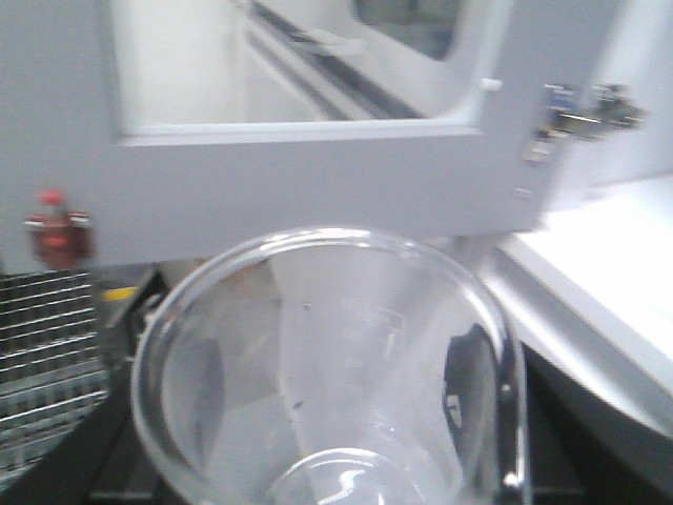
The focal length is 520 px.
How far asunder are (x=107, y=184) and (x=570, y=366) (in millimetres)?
372

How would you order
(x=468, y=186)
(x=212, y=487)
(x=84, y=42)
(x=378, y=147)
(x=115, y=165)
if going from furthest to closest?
(x=468, y=186) > (x=378, y=147) > (x=115, y=165) > (x=84, y=42) > (x=212, y=487)

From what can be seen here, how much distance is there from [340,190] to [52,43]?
19.8cm

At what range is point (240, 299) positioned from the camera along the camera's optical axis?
0.351ft

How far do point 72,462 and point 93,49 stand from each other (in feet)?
0.887

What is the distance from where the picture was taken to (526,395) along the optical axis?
94 millimetres

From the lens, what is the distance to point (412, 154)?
0.379m

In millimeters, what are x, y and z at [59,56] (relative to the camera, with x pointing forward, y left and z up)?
(286, 151, 98)

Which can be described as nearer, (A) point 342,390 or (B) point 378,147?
(A) point 342,390

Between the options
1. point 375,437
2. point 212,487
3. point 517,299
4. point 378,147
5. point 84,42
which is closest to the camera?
point 212,487

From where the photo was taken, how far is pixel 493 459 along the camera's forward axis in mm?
80

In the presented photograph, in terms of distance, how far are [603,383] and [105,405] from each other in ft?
1.321

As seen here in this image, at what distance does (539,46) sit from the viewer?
1.167ft

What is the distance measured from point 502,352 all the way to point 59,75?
11.48 inches

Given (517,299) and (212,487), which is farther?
(517,299)

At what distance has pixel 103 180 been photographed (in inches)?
13.08

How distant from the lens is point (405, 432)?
0.356 feet

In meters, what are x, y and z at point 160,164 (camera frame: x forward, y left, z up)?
(0.336, 0.113, 0.045)

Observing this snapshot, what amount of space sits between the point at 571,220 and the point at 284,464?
0.428 meters

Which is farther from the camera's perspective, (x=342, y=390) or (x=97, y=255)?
(x=97, y=255)

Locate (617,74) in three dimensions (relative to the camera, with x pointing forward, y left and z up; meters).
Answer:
(0.394, -0.211, 0.121)

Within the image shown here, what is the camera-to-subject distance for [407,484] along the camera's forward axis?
4.02 inches

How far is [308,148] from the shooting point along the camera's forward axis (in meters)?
0.357
